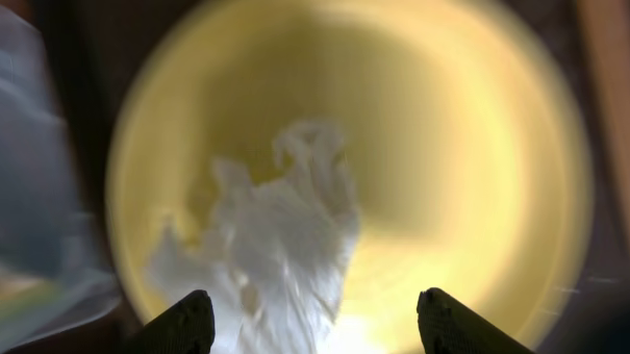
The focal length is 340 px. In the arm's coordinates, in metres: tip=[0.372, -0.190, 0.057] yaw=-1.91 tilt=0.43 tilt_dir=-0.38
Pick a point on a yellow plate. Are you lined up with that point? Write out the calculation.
Yellow plate: at (427, 73)
Spot straight below the gripper: (307, 260)
Error right in the picture ≈ 0.050 m
Error up in the picture ≈ 0.082 m
Picture right, in the arm's axes = (cos(yaw), sin(yaw)) = (cos(-1.91), sin(-1.91)) = (-0.333, -0.943)
Picture up, in the arm's axes = (-sin(yaw), cos(yaw)) = (0.943, -0.333)
Move = error right · picture right + error up · picture up = 0.050 · (-0.333, -0.943) + 0.082 · (0.943, -0.333) = (0.061, -0.074) m
Target = tip + move = (0.372, -0.190) + (0.061, -0.074) = (0.433, -0.264) m
Distance to move = √(0.061² + (-0.074)²) = 0.096 m
Lined up (within 0.02 m)? 0.096 ≥ 0.02, so no
